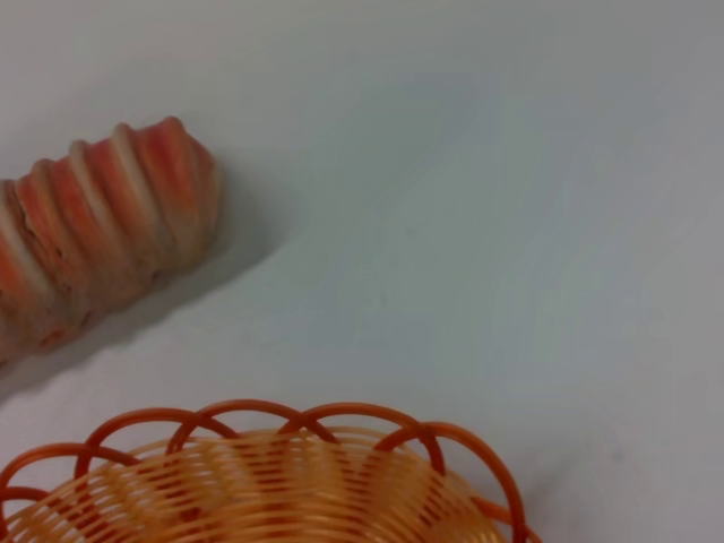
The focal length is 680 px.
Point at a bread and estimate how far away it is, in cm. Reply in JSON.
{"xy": [97, 231], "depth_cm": 23.6}
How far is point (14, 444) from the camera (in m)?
0.244
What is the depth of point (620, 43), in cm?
29.0
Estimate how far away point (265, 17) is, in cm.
32.0
